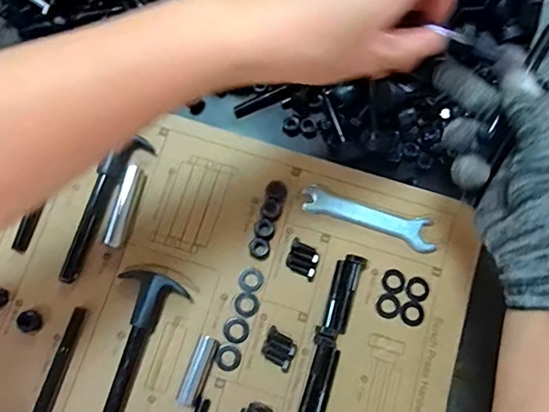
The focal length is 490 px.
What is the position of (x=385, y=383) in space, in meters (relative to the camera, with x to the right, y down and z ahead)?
(0.086, 0.137, 0.376)

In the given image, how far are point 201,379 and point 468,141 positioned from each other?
25.5 cm

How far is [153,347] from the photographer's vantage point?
1.230ft

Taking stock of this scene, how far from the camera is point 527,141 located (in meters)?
0.284

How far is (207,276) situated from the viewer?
0.389m

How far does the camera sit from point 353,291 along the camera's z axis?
38.6 cm

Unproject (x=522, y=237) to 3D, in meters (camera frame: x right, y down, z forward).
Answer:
(0.142, 0.018, 0.281)

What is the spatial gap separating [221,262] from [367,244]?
0.393 ft

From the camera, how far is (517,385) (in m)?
0.288

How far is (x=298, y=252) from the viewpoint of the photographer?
1.282 ft

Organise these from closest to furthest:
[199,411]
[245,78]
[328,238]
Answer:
[245,78] < [199,411] < [328,238]

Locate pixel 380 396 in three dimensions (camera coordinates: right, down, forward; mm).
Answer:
(81, 146, 373)

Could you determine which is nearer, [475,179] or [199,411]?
[475,179]

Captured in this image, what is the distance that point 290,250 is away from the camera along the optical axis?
39.5cm

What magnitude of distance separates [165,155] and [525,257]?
27.9cm

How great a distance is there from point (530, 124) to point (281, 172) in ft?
0.625

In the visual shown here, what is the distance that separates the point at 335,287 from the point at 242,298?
7.4cm

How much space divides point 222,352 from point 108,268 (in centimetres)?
11.4

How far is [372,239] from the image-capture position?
1.320ft

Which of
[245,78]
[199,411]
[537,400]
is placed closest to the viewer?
[245,78]

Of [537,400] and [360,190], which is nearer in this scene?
[537,400]

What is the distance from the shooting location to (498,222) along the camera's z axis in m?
0.300

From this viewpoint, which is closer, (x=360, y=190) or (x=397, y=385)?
(x=397, y=385)
